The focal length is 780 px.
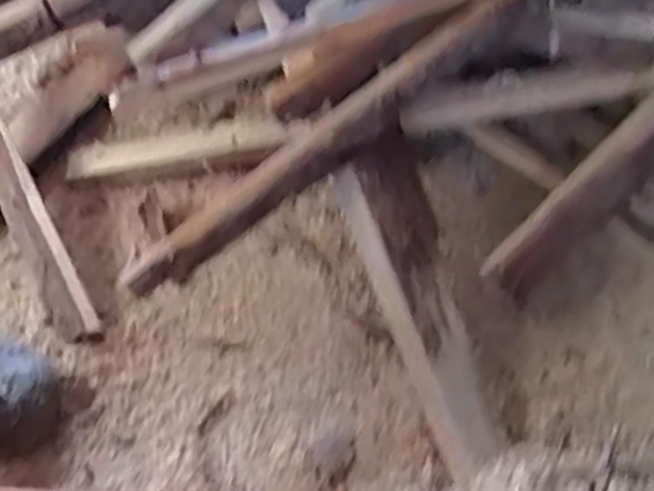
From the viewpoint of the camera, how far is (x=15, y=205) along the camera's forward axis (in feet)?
2.06

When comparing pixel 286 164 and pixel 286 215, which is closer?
pixel 286 164

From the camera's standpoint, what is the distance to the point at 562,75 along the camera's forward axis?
0.62 meters

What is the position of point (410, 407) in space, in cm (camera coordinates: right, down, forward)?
(5.5, 10.7, 51.4)

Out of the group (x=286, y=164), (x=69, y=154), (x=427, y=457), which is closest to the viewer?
(x=427, y=457)

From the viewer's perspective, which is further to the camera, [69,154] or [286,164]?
[69,154]

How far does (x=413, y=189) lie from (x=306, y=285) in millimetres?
119

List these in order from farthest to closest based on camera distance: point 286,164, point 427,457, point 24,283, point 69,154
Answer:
1. point 69,154
2. point 24,283
3. point 286,164
4. point 427,457

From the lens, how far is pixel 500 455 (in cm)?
48.6

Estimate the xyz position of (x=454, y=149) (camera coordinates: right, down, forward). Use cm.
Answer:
(11.6, -8.7, 71.6)

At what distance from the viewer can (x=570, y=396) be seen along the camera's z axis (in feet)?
1.69

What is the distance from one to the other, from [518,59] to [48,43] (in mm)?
466

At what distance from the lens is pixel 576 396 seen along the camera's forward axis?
20.34 inches

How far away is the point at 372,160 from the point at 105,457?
27.0 cm

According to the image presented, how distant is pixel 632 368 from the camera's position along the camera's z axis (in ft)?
1.73

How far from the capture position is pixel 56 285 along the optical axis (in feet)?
1.96

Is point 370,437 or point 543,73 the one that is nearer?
point 370,437

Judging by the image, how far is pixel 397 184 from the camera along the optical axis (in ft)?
1.79

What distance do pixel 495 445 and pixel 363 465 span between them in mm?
84

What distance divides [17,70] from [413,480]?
0.57 meters

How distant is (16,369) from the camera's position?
526 mm

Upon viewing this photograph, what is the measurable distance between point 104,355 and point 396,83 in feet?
0.95

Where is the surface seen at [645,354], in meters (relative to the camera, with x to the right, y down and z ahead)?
(0.218, 0.075, 0.535)
